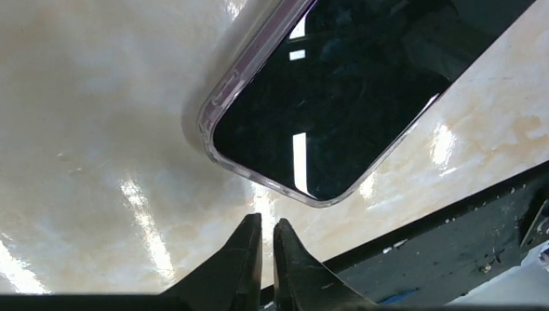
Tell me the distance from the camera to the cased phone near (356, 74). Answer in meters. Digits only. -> 0.136
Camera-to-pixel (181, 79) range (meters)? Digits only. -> 0.120
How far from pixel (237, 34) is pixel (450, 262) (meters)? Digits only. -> 0.242
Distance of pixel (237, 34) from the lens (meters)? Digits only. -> 0.120
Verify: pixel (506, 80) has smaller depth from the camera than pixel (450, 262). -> Yes
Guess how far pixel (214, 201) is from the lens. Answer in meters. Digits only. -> 0.155
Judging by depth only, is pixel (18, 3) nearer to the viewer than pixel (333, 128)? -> Yes
